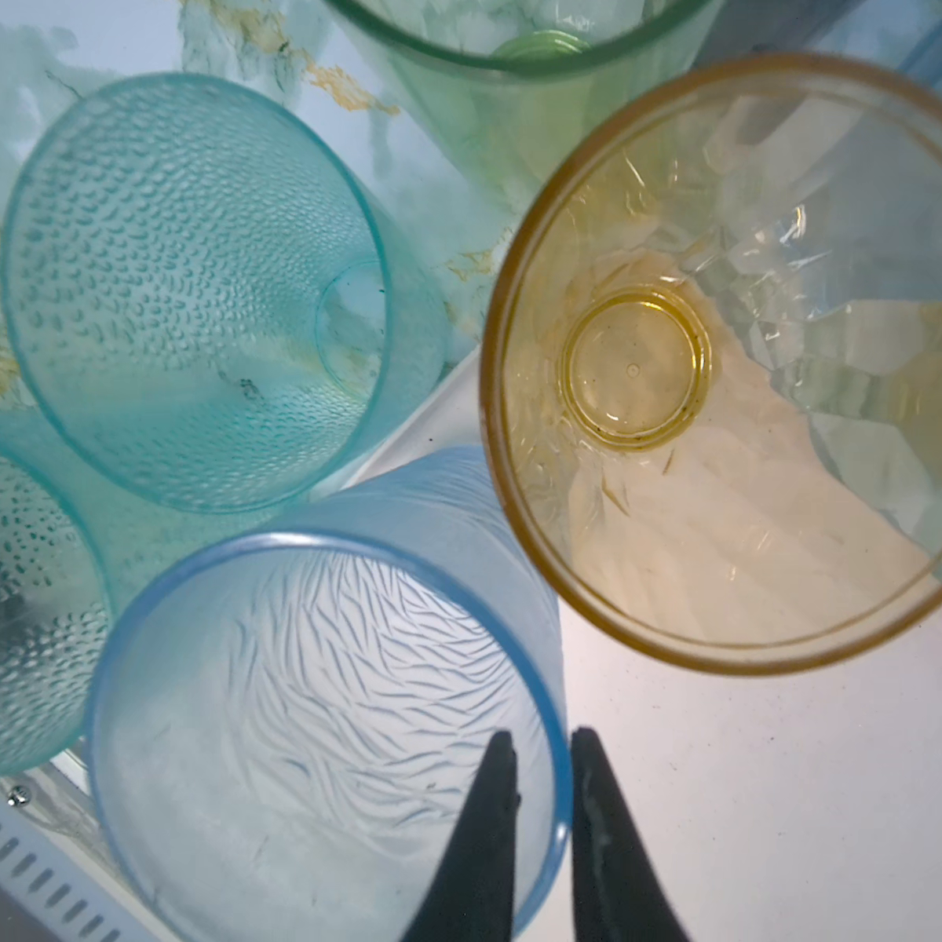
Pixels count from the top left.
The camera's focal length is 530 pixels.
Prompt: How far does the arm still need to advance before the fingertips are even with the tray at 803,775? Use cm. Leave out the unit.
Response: 9.7

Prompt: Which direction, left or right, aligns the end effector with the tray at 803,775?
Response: right

